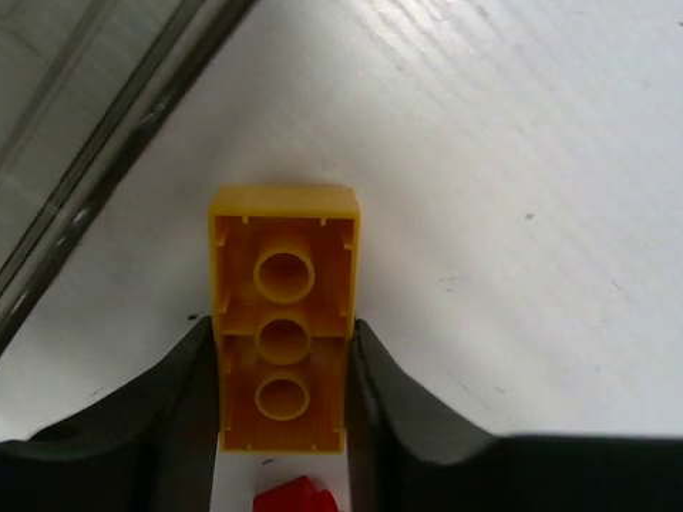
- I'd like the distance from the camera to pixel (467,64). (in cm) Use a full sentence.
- Pixel (467,64) lies at roughly 12.9 cm from the camera.
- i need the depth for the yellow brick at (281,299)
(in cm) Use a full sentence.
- The picture puts the yellow brick at (281,299) at a depth of 12.1 cm.
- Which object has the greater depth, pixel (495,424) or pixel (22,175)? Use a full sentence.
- Comparing how far pixel (495,424) and pixel (22,175) are from the camera, the farther is pixel (495,424).
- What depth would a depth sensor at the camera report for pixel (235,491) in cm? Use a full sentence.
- The range from the camera to pixel (235,491) is 17.1 cm.
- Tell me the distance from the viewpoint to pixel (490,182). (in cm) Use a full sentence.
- The distance from the camera to pixel (490,182) comes out to 14.0 cm.
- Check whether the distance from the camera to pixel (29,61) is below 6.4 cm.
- no
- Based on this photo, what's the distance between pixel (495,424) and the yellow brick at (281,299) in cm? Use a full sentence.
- The segment joining pixel (495,424) and the yellow brick at (281,299) has a length of 8.7 cm.
